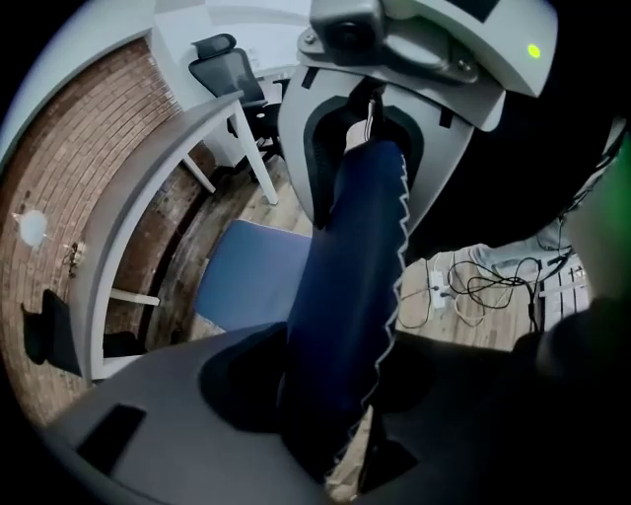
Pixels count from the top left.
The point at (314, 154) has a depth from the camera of 79 mm.
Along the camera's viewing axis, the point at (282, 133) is 75 mm out.
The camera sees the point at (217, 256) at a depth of 513 mm.
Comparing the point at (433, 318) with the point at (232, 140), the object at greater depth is the point at (232, 140).
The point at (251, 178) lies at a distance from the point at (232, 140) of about 386 mm.
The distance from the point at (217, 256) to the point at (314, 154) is 585 mm.
